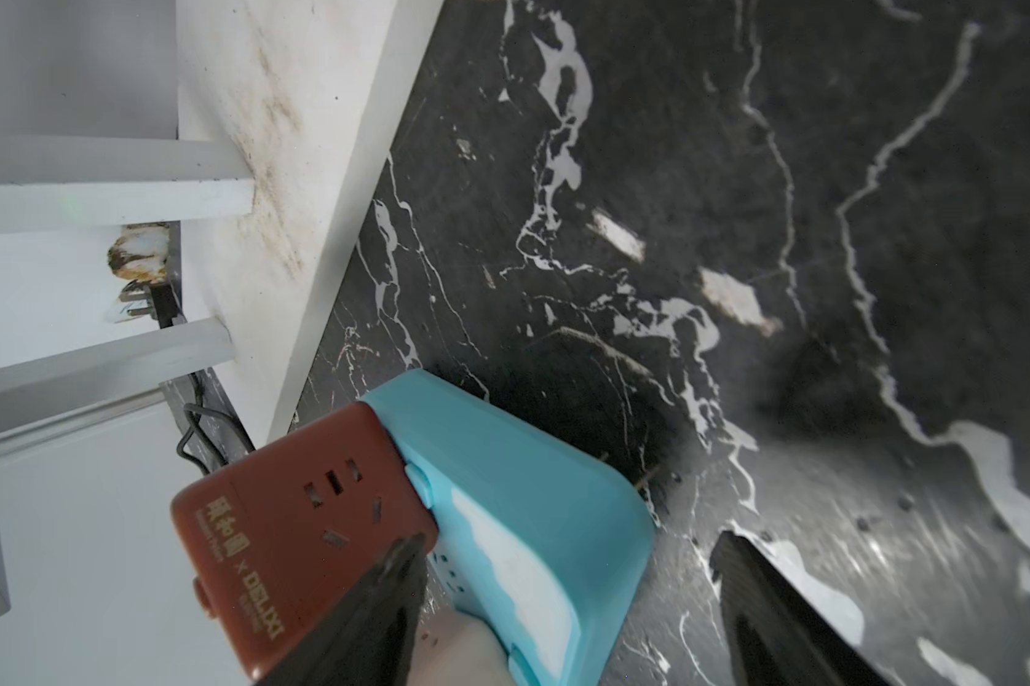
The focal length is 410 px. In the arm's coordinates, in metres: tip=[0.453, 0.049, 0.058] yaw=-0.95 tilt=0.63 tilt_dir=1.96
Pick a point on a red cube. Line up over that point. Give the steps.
Red cube: at (286, 524)
Where the gripper would land: (575, 557)
Gap right in the image ≈ -0.082 m
Gap up in the image ≈ -0.014 m (measured parallel to the ground, though from here the point appears above the landing spot)
Image right, in the arm's axes = (cos(yaw), sin(yaw)) = (cos(-0.95), sin(-0.95)) = (0.582, -0.813)
Image up, in the arm's axes = (-sin(yaw), cos(yaw)) = (0.813, 0.582)
Move = gap right × image right + gap up × image up = -0.082 × (0.582, -0.813) + (-0.014) × (0.813, 0.582) = (-0.059, 0.059) m
Goal = tip + move = (0.453, 0.049) + (-0.059, 0.059) = (0.394, 0.108) m
Distance to move = √((-0.059)² + 0.059²) = 0.083 m
Lined up before the move (within 0.02 m)? 0.083 ≥ 0.02, so no
